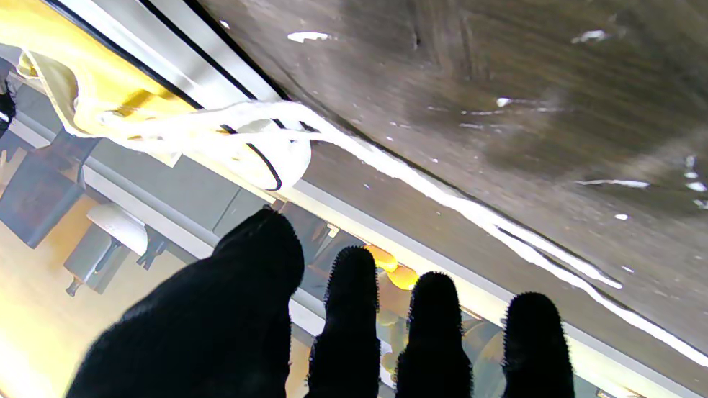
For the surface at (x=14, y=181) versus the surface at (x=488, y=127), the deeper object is the surface at (x=14, y=181).
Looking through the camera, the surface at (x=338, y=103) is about 0.177 metres away.
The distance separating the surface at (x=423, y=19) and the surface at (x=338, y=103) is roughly 0.088 metres.
